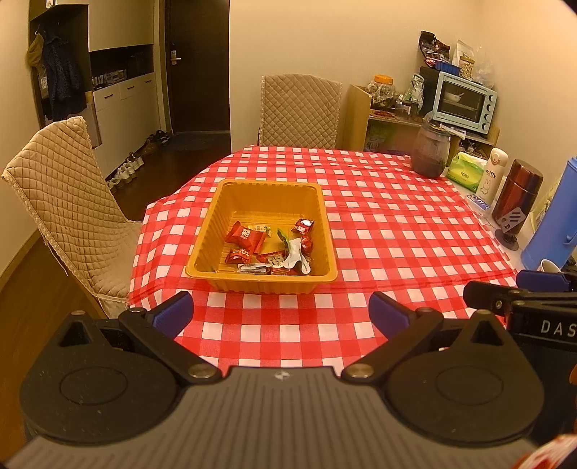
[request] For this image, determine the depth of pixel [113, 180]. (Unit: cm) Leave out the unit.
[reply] 206
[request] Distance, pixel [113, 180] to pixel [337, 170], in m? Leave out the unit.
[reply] 2.13
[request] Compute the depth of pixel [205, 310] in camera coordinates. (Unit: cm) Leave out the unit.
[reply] 38
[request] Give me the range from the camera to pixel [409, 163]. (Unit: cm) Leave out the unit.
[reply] 86
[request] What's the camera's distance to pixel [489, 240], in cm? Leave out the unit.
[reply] 54
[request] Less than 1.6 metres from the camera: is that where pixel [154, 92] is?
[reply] no
